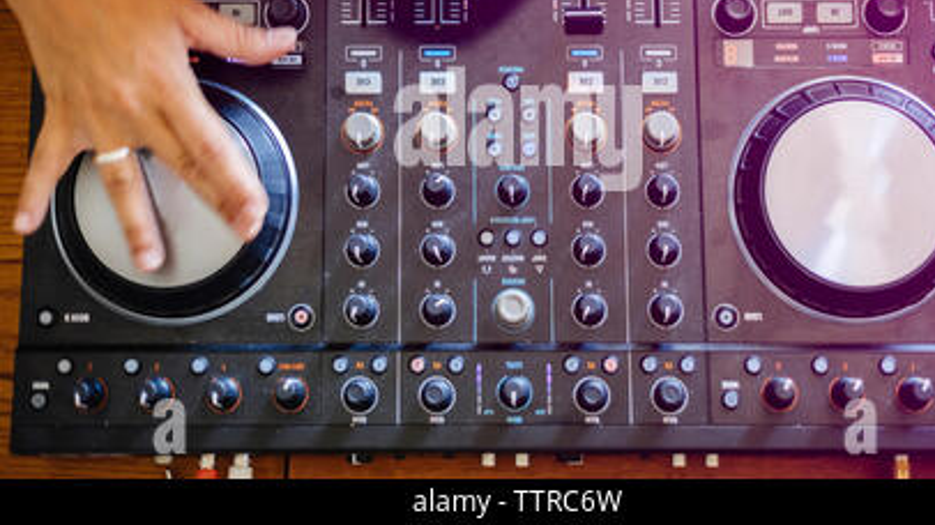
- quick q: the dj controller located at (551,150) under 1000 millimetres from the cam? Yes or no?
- Yes.
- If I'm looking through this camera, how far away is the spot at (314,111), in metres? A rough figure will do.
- 0.69 metres.
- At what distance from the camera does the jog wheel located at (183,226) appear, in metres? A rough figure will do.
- 0.66 metres.
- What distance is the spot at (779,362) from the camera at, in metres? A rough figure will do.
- 0.67 metres.
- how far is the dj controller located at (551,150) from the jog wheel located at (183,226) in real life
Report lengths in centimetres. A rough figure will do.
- 19 centimetres.
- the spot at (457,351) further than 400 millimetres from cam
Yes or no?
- Yes.
